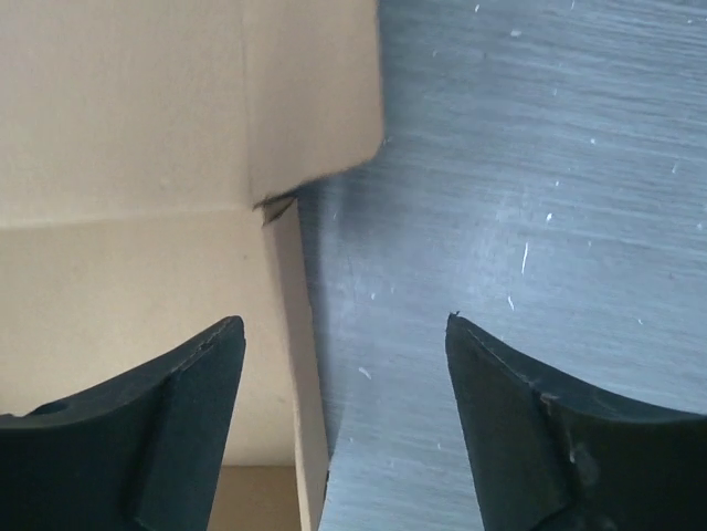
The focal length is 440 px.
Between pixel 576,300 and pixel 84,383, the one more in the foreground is pixel 576,300.
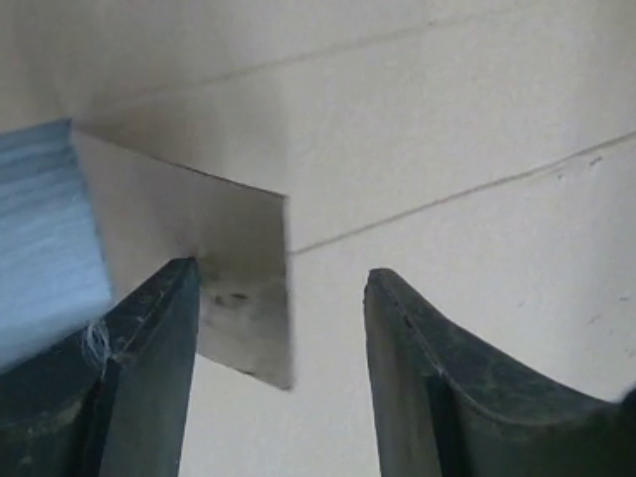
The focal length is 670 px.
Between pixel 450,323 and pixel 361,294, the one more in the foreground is pixel 450,323.
